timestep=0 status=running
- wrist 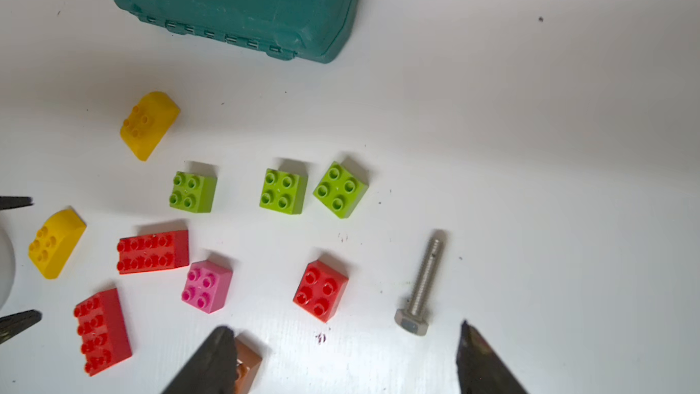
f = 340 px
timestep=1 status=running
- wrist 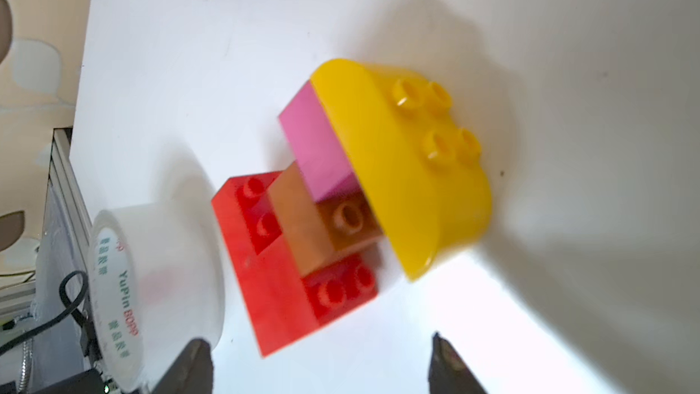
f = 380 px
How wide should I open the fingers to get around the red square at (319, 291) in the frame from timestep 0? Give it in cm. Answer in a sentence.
Measured across, the red square at (319, 291) in the frame from timestep 0 comes to 3.4 centimeters.
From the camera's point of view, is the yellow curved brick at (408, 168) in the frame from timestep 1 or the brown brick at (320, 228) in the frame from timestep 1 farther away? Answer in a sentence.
Comparing how far the brown brick at (320, 228) in the frame from timestep 1 and the yellow curved brick at (408, 168) in the frame from timestep 1 are from the camera, the farther is the brown brick.
